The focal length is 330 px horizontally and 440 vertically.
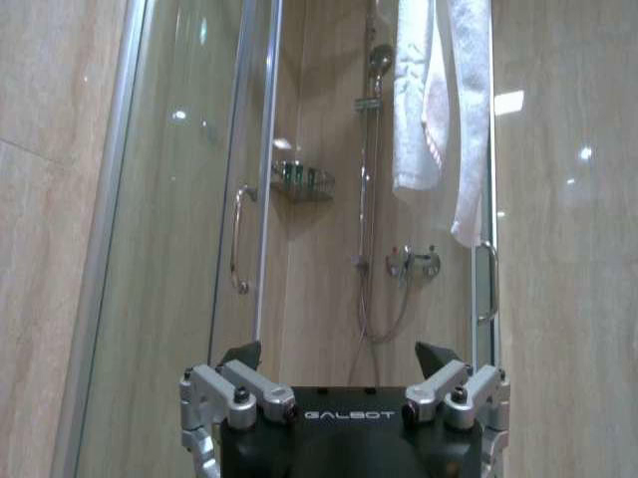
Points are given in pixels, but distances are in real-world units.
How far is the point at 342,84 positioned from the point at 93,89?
101.7cm

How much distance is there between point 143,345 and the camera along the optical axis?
2.040 feet

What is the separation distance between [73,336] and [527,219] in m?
1.279

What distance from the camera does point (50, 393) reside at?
65.3 cm

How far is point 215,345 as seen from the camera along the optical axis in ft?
1.799

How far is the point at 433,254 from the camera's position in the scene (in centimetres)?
117.6

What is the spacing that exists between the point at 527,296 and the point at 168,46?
1135mm

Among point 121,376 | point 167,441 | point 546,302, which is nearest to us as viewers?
point 167,441

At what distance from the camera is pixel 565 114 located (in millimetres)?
1076

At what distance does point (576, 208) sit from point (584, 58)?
0.402 metres

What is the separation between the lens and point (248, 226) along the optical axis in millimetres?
579

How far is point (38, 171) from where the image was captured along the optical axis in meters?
0.646

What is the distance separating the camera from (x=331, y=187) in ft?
4.662

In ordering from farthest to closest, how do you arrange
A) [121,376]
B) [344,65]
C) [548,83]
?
[344,65] → [548,83] → [121,376]

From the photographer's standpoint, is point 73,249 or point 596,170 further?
point 596,170

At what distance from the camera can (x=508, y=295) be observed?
3.393 ft

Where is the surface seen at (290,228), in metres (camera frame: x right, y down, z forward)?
(-0.131, -0.044, 1.489)

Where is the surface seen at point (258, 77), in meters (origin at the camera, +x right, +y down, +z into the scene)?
(-0.117, -0.238, 0.630)

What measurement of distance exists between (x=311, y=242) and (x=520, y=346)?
824mm

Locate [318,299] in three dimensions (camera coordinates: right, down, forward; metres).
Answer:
(-0.003, 0.181, 1.358)

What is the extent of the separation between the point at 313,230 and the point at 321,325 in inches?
12.35

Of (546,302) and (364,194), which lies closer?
(546,302)
